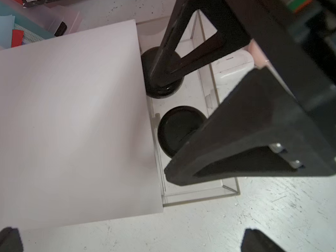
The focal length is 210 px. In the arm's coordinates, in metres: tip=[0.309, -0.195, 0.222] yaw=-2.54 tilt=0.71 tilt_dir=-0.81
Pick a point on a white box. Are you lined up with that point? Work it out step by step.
White box: at (59, 118)
Going straight down, the gripper lands at: (152, 214)
Offset right in the picture ≈ -0.080 m
Offset up in the picture ≈ 0.071 m
Picture right, in the arm's axes = (cos(yaw), sin(yaw)) = (cos(-2.54), sin(-2.54)) = (-0.824, -0.566)
Picture up, in the arm's axes = (-sin(yaw), cos(yaw)) = (0.566, -0.824)
Move = offset right * picture right + offset up * picture up = -0.080 * (-0.824, -0.566) + 0.071 * (0.566, -0.824) = (0.106, -0.013) m
New position = tip + move = (0.309, -0.195) + (0.106, -0.013) = (0.415, -0.208) m
Length of the move = sqrt(0.106^2 + (-0.013)^2) = 0.107 m
Lined up (within 0.02 m)? 0.107 >= 0.02, so no
